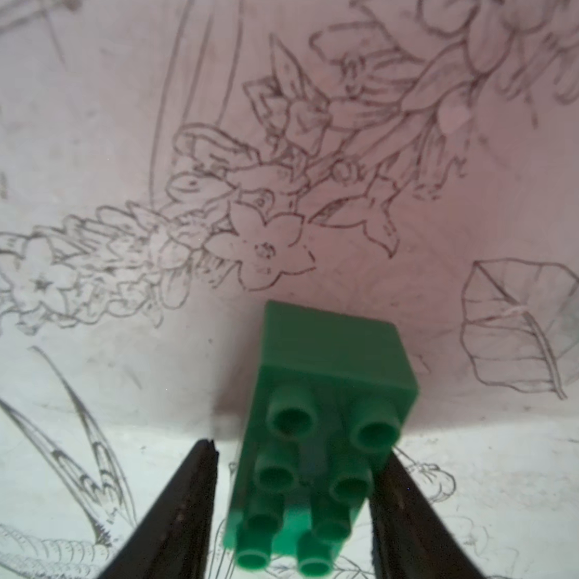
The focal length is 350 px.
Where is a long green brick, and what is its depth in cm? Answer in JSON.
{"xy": [328, 387], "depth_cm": 7.0}
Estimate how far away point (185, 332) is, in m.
0.09
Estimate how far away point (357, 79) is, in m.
0.06
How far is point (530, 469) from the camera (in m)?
0.11
